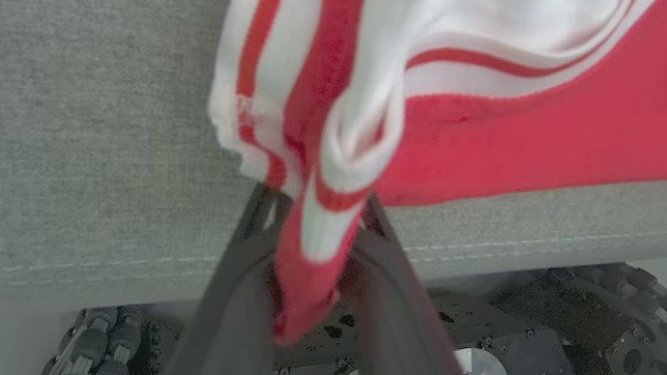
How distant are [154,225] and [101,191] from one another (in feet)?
0.057

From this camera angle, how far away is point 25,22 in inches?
3.88

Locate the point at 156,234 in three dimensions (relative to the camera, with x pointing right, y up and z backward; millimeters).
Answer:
(-50, -13, -131)

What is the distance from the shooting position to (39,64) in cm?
10.2

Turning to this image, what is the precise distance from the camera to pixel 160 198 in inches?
5.01

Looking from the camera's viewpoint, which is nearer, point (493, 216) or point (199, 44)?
point (199, 44)

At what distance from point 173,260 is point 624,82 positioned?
0.155 m

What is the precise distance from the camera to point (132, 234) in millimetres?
129

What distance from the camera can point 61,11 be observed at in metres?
0.100

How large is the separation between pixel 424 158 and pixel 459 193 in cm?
2.2

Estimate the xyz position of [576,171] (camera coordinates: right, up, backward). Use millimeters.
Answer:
(83, 6, -167)

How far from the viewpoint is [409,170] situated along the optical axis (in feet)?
0.457

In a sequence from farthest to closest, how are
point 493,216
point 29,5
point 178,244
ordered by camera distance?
point 493,216
point 178,244
point 29,5

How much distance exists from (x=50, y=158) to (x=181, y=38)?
0.146 feet

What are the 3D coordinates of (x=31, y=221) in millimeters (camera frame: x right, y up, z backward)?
(-78, -9, -116)

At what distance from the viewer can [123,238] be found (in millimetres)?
128

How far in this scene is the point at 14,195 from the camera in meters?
0.112

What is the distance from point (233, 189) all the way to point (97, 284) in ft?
0.154

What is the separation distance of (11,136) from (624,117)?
0.187m

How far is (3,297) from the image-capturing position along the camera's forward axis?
0.122 m

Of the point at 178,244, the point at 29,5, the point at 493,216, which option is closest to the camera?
the point at 29,5

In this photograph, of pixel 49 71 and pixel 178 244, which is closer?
pixel 49 71
